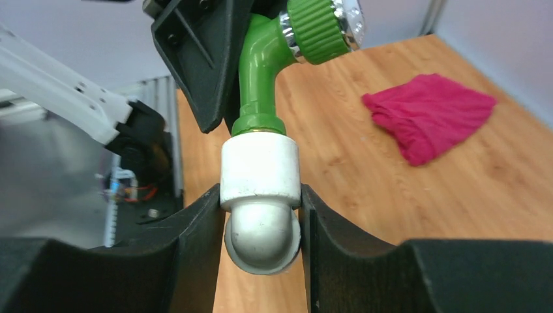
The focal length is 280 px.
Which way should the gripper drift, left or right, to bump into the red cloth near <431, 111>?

right

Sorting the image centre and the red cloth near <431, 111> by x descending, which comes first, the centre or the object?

the object

